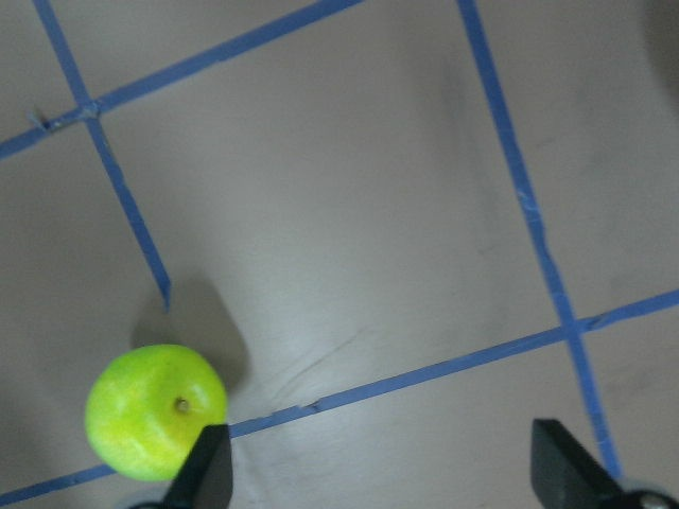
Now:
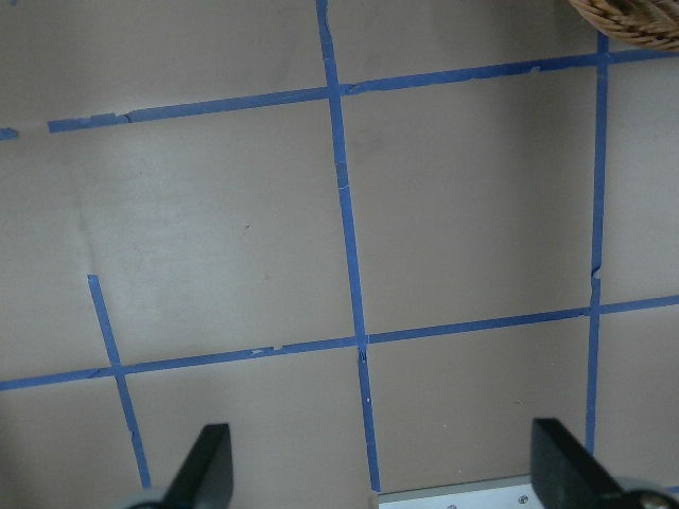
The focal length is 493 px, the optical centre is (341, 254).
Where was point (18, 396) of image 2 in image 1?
out of view
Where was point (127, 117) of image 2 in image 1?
[314, 406]
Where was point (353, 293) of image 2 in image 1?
out of view
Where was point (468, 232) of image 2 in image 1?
out of view
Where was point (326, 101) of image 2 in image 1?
[562, 343]
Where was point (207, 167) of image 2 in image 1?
[419, 446]
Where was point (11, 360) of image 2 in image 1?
out of view
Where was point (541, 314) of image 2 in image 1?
out of view
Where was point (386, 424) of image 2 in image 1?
out of view
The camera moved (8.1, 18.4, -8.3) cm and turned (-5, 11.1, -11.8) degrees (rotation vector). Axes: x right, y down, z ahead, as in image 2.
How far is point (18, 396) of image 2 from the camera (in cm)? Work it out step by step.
In image 1: out of view, so can't triangulate
Depth ~ 50.2 cm
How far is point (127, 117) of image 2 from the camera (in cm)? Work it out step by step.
In image 1: (314, 406)
Lens distortion: small
Without the rotation = (314, 406) rotated by (5, -11.1, 11.8) degrees = (191, 346)
Shift in y = 346 - 117 = 229 px
Pixels from centre = 346 - 254 = 92 px
Depth = (focal length * move down - pixels from centre * move ahead) / shift = (493 * 18.4 - 92 * (-8.3)) / 229 = (9071.2 - (-763.6)) / 229 = 9834.8 / 229 = 42.9 cm
